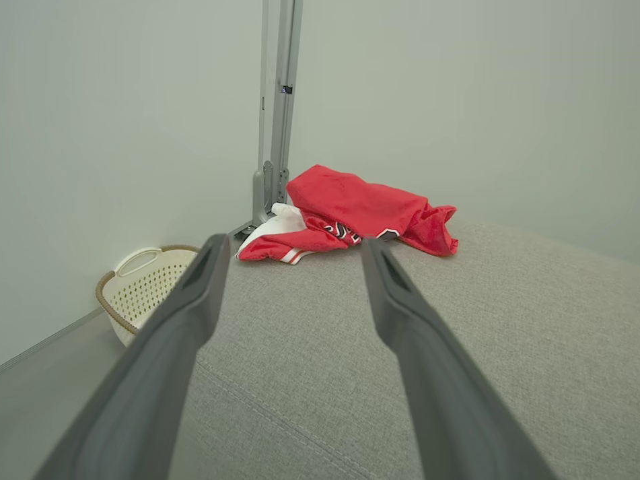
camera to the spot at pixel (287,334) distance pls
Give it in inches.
About 11.9 in
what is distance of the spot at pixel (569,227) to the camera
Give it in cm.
About 78.4 cm
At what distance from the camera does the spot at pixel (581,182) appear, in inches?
About 29.2 in
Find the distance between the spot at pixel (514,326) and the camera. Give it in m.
About 0.332 m
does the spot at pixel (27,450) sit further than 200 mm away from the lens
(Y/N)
Y
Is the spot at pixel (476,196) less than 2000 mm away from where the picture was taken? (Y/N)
Y
